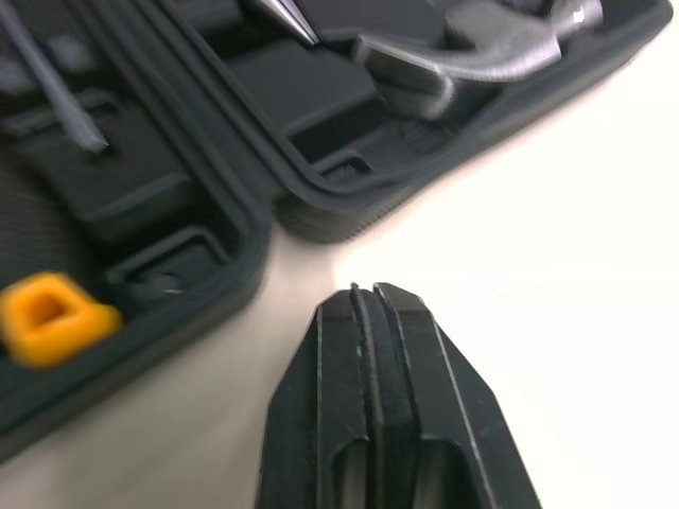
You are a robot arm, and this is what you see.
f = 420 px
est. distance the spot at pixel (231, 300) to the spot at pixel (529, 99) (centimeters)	11.4
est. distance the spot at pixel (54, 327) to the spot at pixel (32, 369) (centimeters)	0.9
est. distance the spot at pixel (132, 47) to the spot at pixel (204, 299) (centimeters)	8.2
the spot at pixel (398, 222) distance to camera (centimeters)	12.5
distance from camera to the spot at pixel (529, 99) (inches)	5.3
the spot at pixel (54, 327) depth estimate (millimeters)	82
